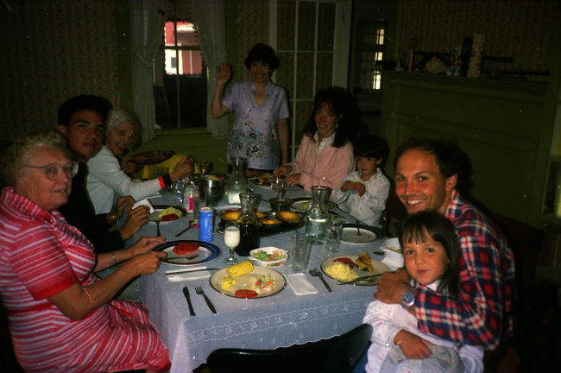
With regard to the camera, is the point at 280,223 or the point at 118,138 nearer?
the point at 280,223

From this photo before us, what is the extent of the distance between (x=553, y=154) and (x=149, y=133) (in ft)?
12.3

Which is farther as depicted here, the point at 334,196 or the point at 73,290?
the point at 334,196

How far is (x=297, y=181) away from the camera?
3.05 m

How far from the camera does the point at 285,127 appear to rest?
414 cm

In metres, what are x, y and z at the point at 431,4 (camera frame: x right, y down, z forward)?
(1.60, -1.93, 4.71)

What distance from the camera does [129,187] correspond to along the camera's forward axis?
2639mm

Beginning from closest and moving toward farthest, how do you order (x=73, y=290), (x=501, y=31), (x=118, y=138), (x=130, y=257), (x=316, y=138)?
(x=73, y=290) → (x=130, y=257) → (x=118, y=138) → (x=316, y=138) → (x=501, y=31)

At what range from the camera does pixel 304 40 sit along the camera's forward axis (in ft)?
17.0

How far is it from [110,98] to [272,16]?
78.2 inches

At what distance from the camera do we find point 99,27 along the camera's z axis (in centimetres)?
445

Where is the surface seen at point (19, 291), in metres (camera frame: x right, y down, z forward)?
(-0.87, 0.35, 1.48)

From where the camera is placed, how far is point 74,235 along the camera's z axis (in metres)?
1.67

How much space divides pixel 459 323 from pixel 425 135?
3.31 meters

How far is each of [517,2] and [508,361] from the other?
332 centimetres

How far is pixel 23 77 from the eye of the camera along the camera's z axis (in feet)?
14.2

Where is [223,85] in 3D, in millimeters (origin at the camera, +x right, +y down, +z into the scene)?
(-514, -923, 4027)

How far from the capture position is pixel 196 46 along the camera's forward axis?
489 centimetres

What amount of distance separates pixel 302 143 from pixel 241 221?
1628mm

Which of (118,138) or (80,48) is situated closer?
(118,138)

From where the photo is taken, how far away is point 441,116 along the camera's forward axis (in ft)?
13.7

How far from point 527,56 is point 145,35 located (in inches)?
143

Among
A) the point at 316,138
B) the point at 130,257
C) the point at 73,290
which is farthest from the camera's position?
the point at 316,138
